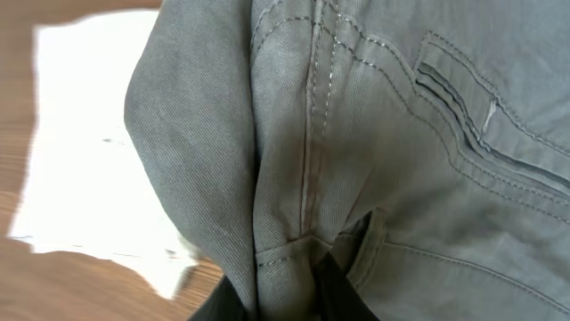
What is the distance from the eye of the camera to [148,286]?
324mm

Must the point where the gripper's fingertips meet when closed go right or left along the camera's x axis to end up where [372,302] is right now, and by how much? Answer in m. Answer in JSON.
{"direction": "right", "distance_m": 0.063}

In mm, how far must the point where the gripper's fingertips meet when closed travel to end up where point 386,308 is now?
151

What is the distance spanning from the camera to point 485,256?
0.632 feet

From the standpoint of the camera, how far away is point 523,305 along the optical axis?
187 mm

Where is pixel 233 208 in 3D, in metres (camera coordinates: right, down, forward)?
(-0.014, 0.012, 0.076)

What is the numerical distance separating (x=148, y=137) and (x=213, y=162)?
0.070 ft

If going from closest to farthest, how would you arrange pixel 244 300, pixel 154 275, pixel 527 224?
pixel 244 300, pixel 527 224, pixel 154 275

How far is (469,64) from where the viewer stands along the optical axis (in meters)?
0.19

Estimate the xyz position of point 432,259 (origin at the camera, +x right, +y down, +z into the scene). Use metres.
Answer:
(0.102, 0.068, 0.201)

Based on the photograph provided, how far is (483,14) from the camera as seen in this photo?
0.637 feet

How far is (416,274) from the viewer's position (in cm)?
20.2

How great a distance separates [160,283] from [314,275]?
10.25 inches

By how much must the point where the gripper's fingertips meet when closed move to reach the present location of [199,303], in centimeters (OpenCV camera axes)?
(-8.7, 11.2, 19.9)

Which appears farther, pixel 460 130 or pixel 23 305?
pixel 23 305

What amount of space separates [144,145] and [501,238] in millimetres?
220

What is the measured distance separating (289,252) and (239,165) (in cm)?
2.7

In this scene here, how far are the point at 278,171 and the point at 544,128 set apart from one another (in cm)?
19.7

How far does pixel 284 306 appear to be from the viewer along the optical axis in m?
0.07

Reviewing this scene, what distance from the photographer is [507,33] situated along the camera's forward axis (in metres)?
0.19

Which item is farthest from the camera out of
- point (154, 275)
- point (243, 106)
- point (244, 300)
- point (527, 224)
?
point (154, 275)

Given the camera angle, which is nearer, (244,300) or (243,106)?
(244,300)

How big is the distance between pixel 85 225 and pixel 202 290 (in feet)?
0.53

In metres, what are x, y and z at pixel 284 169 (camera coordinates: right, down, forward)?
(-0.001, 0.002, 0.084)

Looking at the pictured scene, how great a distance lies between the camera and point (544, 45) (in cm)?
18.5

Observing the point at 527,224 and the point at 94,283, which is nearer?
the point at 527,224

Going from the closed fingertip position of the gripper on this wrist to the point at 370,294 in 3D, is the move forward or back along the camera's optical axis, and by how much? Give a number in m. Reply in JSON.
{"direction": "forward", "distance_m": 0.112}
